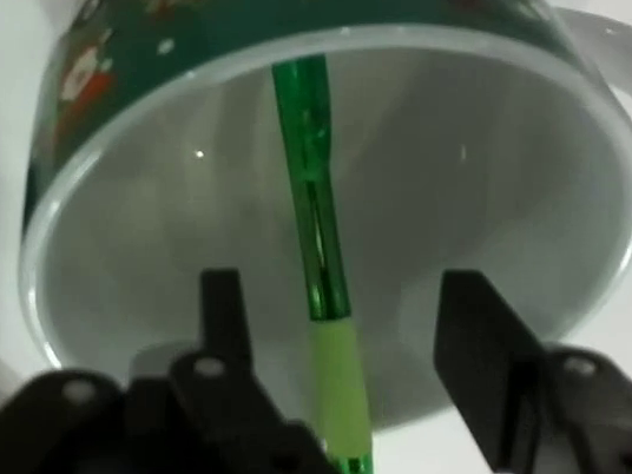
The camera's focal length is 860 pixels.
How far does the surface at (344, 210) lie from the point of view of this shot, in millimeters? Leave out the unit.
246
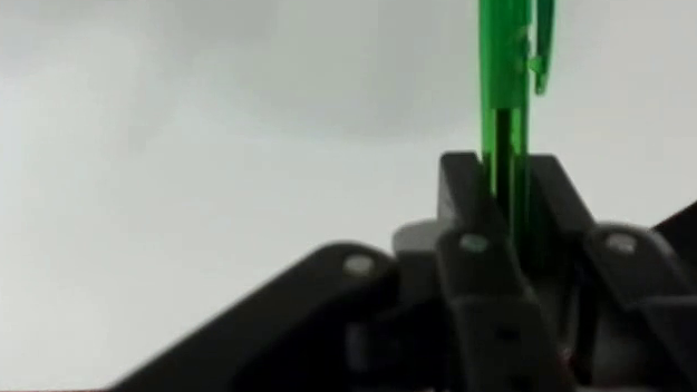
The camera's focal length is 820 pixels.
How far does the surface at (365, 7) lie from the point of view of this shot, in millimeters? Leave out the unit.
237
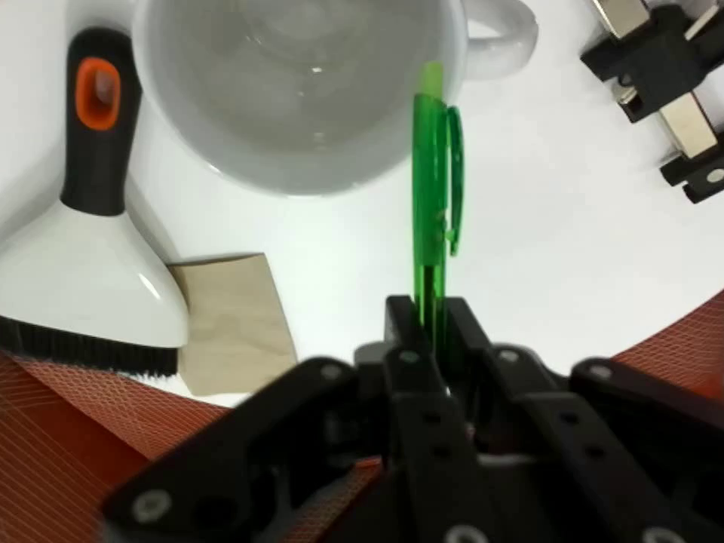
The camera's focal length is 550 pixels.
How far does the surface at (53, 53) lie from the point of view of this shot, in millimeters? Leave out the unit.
282
